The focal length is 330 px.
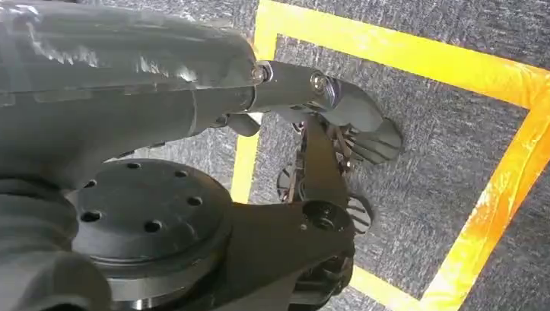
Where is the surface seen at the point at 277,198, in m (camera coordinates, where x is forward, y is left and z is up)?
(0.811, -0.007, -0.106)

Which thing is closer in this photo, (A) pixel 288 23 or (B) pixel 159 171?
(B) pixel 159 171

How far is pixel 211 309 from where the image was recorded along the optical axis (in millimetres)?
199

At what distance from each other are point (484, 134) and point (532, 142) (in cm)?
7.1

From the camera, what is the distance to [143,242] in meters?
0.174

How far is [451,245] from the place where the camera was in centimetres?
61.7

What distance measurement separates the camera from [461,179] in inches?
22.72

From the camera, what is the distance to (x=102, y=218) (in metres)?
0.182

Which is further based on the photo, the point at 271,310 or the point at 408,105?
the point at 408,105

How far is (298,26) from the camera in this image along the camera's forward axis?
636mm

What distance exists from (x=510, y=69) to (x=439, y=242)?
1.123ft

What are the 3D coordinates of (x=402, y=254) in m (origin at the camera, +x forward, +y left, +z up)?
(0.669, -0.272, -0.210)

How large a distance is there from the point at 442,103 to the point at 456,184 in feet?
0.502

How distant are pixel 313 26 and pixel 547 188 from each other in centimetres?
50.3

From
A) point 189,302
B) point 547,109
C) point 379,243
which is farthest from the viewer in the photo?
point 379,243

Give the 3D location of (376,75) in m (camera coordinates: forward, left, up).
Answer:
(0.595, -0.189, 0.147)

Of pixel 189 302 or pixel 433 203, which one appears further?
pixel 433 203

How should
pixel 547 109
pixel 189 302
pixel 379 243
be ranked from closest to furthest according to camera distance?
pixel 189 302, pixel 547 109, pixel 379 243

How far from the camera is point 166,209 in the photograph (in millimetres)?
197

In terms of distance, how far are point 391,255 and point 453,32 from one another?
45.2 centimetres

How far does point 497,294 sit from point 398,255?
0.199 meters

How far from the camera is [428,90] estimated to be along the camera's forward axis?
56.2 cm

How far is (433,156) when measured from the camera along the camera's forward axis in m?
0.588
